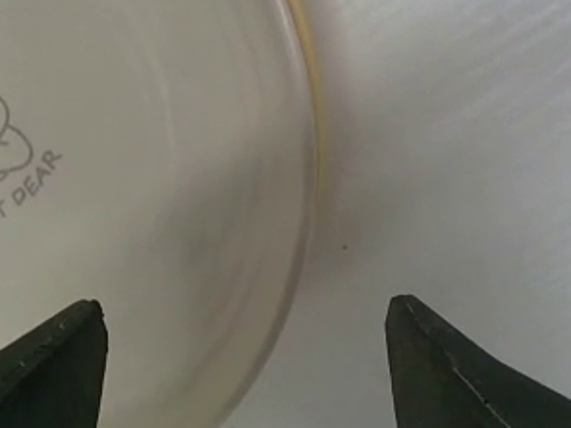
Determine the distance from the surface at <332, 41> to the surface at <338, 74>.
Roughly 0.008 m.

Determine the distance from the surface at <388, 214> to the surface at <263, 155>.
Roughly 0.038 m.

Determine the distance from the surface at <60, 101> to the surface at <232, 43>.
Roughly 0.048 m.

